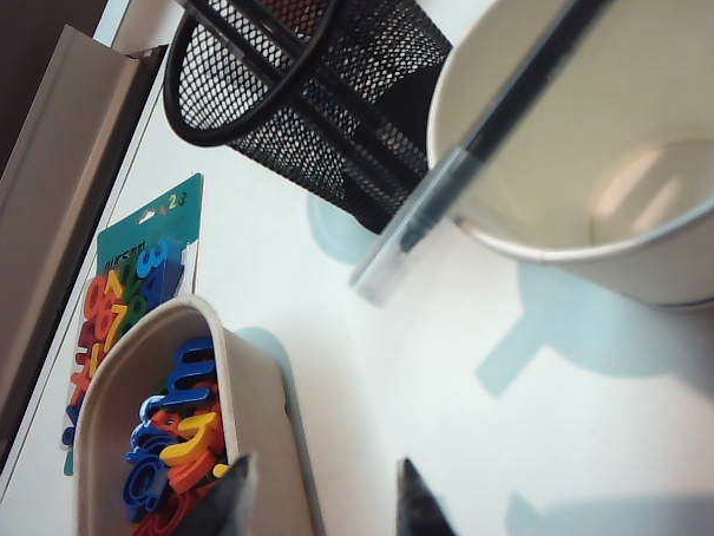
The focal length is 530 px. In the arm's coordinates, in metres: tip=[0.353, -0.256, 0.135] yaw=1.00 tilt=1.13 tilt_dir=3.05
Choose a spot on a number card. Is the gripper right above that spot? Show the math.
Number card: at (137, 276)
Where the gripper would land: (573, 497)
Gap right in the picture ~ -0.256 m
Gap up in the picture ~ 0.128 m
Picture right, in the arm's axes = (cos(yaw), sin(yaw)) = (cos(1.00), sin(1.00)) = (0.540, 0.841)
Picture up, in the arm's axes = (-sin(yaw), cos(yaw)) = (-0.841, 0.540)
Move = gap right * picture right + gap up * picture up = -0.256 * (0.540, 0.841) + 0.128 * (-0.841, 0.540) = (-0.246, -0.146) m
Goal = tip + move = (0.353, -0.256) + (-0.246, -0.146) = (0.107, -0.402) m
Length of the move = sqrt((-0.246)**2 + (-0.146)**2) = 0.286 m
Lined up (within 0.02 m)? 0.286 >= 0.02, so no
